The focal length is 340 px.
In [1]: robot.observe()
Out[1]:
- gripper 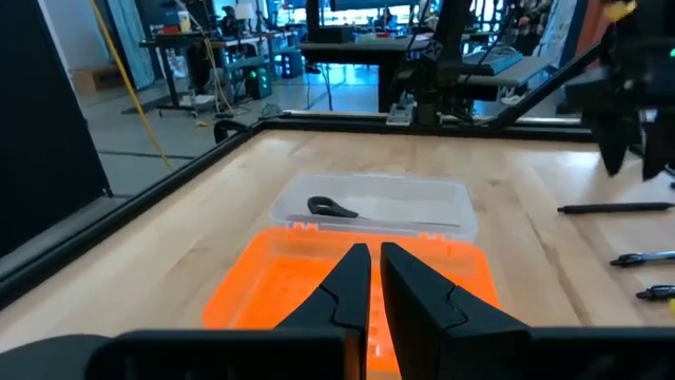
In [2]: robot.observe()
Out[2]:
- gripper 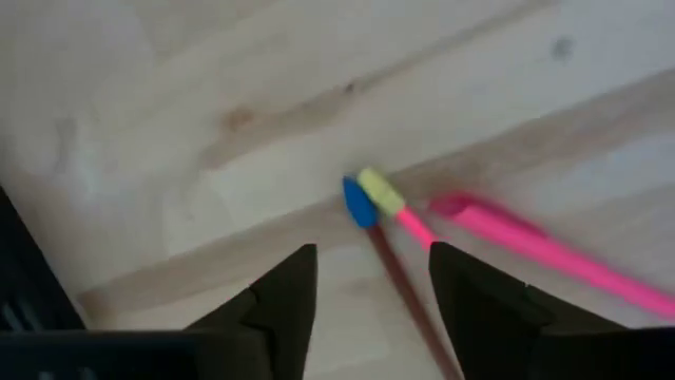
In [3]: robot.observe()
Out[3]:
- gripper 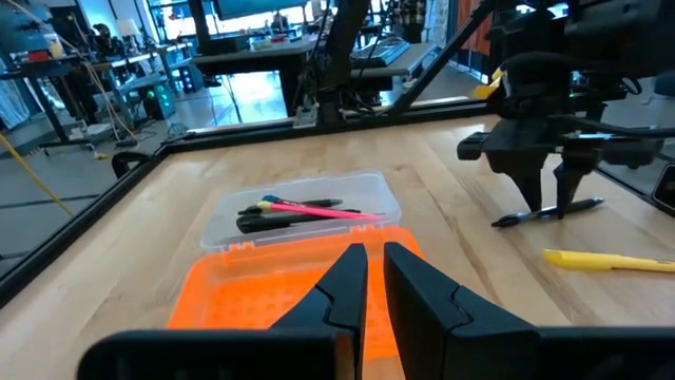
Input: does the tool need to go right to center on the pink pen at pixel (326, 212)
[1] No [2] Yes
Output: 1
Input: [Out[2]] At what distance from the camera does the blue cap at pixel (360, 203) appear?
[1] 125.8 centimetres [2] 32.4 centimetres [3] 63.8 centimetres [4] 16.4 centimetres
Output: 4
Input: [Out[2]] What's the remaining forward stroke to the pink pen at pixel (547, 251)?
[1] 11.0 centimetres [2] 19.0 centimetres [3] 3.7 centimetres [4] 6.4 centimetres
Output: 3
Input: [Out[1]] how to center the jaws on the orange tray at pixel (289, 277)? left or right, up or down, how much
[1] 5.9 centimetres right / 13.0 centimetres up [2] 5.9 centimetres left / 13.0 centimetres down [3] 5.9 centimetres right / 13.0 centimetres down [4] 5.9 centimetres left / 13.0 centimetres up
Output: 2
